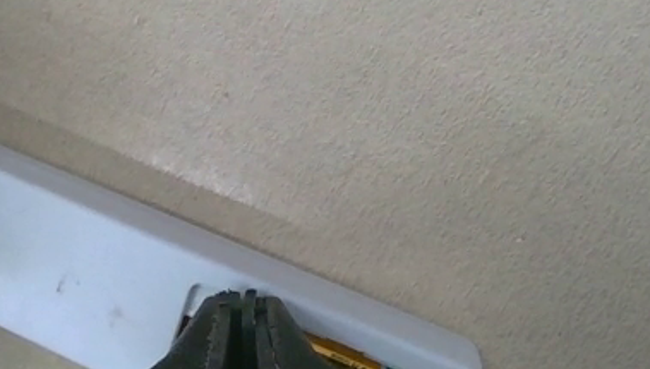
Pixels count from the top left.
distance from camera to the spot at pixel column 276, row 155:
16.7 cm
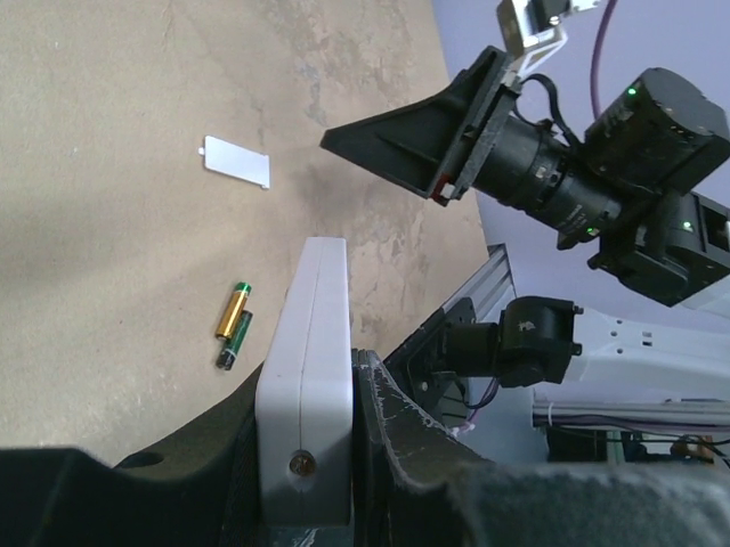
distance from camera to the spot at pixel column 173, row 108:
31.8 cm
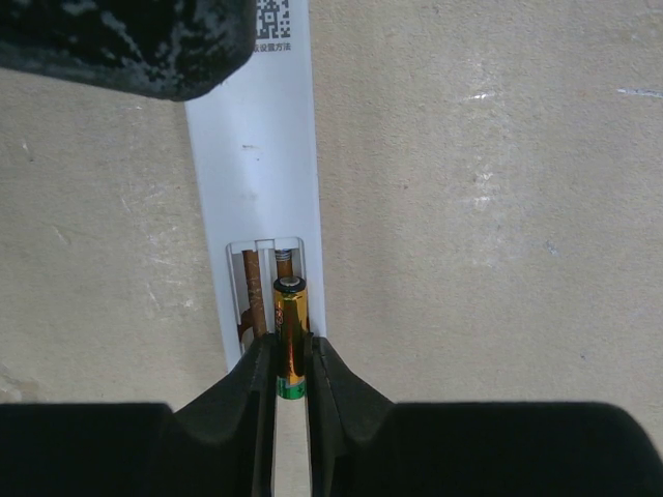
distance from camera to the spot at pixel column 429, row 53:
14.0 cm
